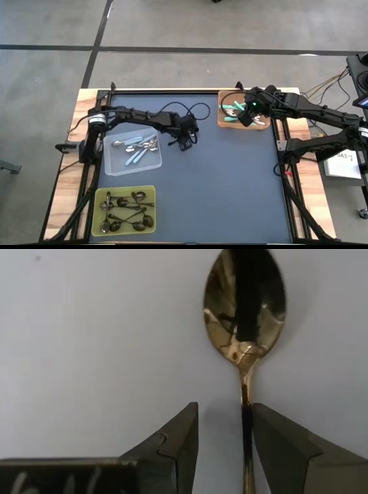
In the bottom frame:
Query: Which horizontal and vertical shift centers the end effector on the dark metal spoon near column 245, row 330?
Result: Right: 0.8 centimeters and up: 4.0 centimeters
